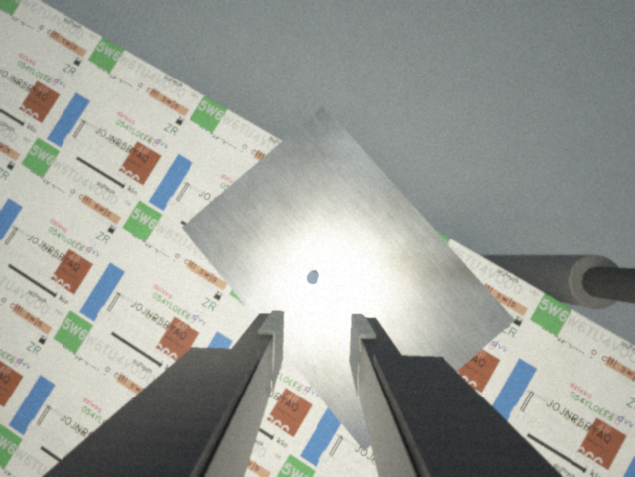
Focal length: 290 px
gripper-frame vertical shift to the spot at pixel (330, 170) - 6.8 inches up.
the spot at pixel (248, 178) lateral side relative to the gripper - Left.
gap fingertips the cylinder - 11.8 inches.
